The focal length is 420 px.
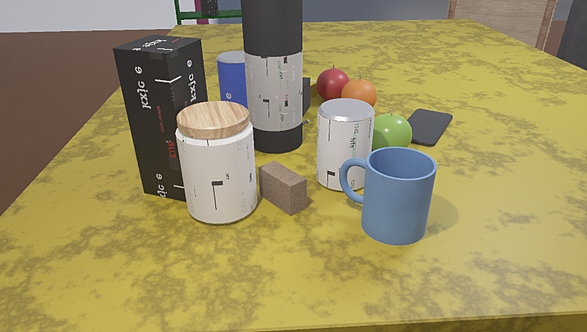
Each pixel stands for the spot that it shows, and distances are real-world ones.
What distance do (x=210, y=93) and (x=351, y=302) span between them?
64.2cm

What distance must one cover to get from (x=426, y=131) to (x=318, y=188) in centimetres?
25.6

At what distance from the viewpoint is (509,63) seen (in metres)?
1.10

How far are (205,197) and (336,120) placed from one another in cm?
18.4

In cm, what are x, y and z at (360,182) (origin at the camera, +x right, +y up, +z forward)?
(9.1, -2.3, 57.0)

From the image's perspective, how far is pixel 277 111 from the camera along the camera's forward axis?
2.091 feet

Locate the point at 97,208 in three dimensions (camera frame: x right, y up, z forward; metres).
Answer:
(-0.254, -0.055, 0.546)

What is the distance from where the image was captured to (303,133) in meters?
0.74

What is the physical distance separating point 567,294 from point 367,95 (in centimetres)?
46.4

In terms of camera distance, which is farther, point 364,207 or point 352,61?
point 352,61

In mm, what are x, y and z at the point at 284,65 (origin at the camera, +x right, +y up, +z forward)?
(-12, 145, 606)

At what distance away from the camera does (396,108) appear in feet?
2.74

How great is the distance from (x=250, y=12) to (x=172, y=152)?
0.723 ft

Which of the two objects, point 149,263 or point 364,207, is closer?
point 149,263

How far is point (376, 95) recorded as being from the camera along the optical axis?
2.600ft

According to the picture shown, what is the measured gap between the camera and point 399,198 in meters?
0.45

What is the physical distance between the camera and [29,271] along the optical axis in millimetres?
446

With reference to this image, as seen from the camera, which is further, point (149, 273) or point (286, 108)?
point (286, 108)

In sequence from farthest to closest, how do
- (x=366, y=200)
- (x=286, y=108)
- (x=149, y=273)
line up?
(x=286, y=108)
(x=366, y=200)
(x=149, y=273)

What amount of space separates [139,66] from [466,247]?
0.42 m

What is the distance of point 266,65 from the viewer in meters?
0.60

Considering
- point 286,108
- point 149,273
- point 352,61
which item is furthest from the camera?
point 352,61

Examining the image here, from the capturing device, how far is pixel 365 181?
1.570ft
